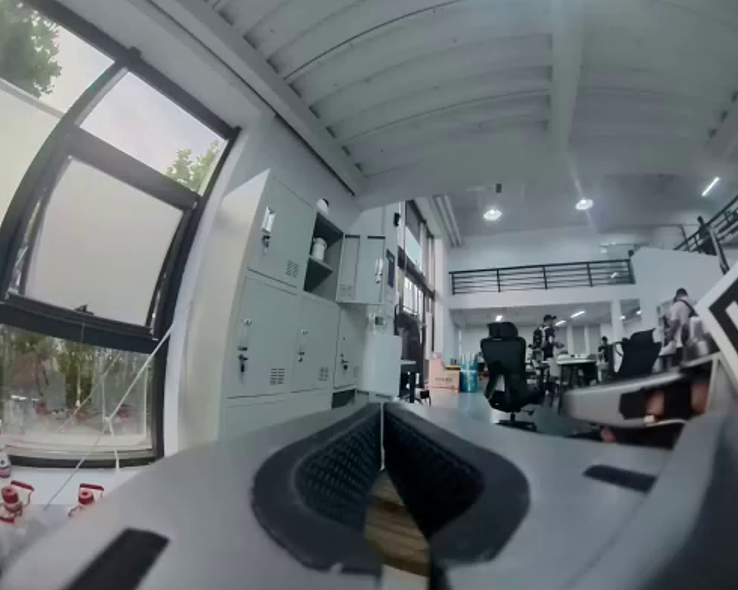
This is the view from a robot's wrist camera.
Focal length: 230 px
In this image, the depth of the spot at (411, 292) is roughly 4.66 m.
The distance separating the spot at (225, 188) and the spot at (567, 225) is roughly 7.72 m.
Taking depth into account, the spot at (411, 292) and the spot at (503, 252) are 3.60 m apart.
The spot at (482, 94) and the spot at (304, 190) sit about 1.52 m from each other.
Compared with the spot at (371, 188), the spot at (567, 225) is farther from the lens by 2.89 m.
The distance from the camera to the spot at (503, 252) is 6.05 m.
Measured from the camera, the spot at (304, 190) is 1.66 m away.
